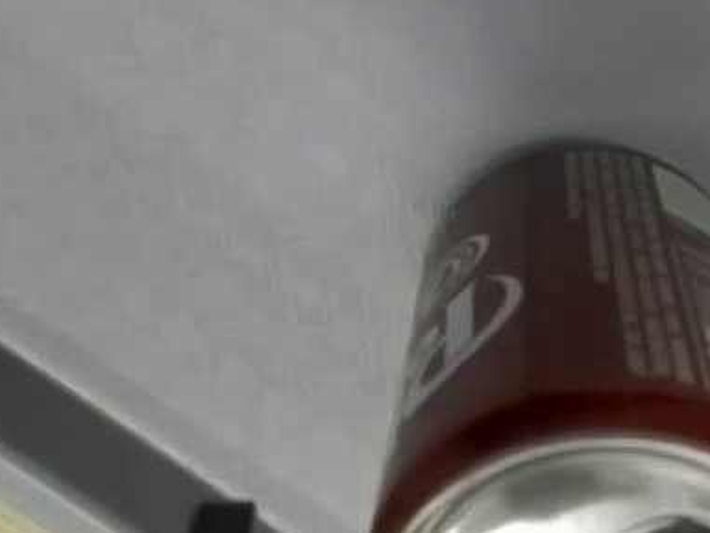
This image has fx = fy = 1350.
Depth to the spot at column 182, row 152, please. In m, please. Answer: 0.245 metres
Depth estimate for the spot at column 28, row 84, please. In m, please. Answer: 0.244 metres
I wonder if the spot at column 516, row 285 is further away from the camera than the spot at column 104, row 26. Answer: no
